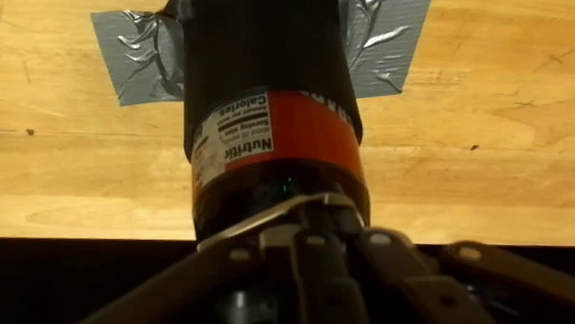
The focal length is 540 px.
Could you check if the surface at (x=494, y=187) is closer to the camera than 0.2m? no
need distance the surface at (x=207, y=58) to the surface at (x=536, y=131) ~0.243m
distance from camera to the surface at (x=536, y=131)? ~0.373m
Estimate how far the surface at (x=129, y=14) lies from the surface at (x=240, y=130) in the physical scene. ~0.095m
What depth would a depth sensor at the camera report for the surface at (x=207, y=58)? ~0.226m
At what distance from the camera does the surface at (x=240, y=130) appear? ~0.203m
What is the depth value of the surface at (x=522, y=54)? ~0.309m
